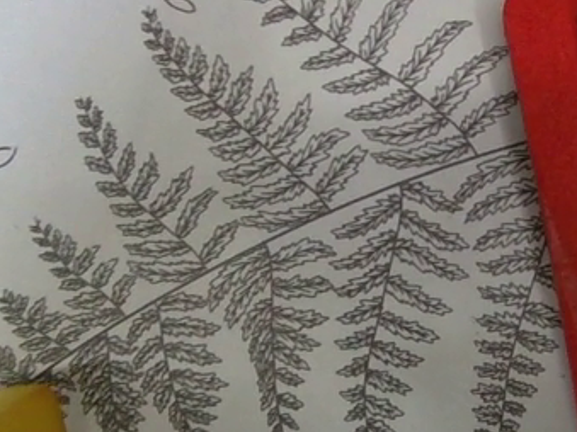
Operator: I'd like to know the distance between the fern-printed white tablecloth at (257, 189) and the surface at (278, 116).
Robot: 12 mm
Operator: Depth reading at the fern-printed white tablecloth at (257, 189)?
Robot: 108 mm
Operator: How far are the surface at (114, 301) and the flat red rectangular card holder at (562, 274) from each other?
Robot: 70 mm
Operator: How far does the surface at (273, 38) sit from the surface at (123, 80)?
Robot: 26 mm
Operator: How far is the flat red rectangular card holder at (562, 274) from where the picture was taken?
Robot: 98 mm
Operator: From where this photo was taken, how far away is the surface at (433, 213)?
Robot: 103 mm
